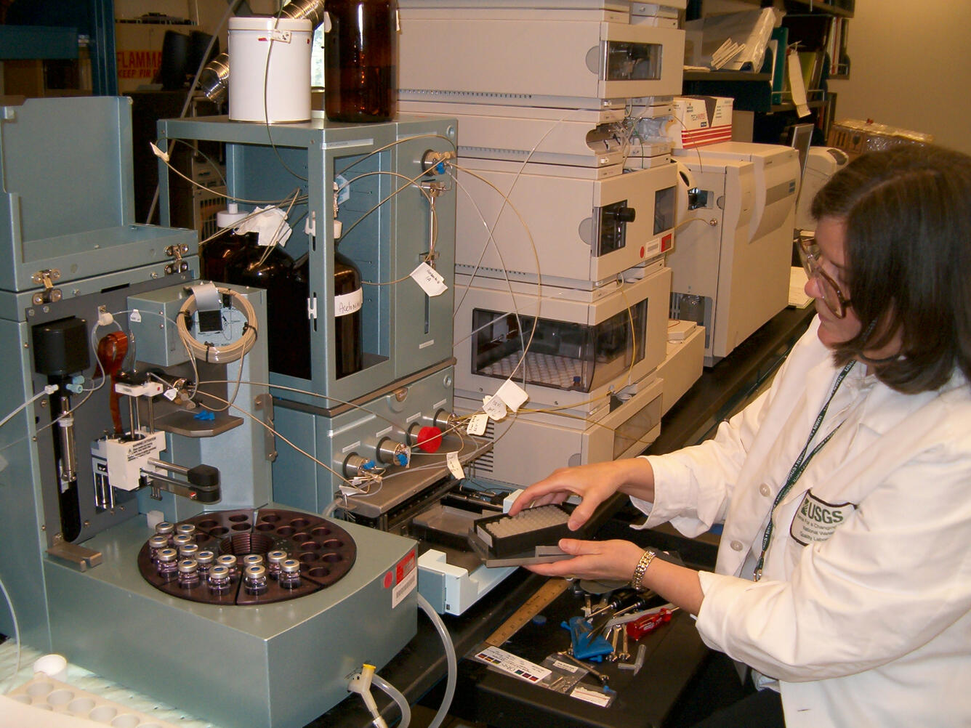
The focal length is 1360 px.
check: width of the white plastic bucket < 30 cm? Yep.
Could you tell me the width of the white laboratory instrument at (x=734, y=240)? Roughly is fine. 28 cm.
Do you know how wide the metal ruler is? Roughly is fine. 3 cm.
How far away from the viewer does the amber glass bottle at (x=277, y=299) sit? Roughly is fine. 228 cm.
